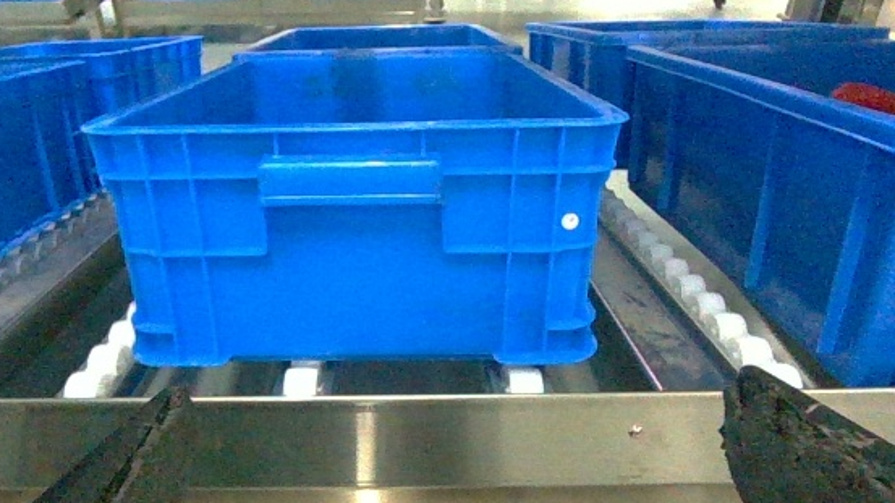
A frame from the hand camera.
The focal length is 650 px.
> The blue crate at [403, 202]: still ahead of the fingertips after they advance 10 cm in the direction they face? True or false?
true
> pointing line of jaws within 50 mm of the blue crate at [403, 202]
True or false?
false
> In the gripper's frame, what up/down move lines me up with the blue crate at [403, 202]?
down: 8.3 cm
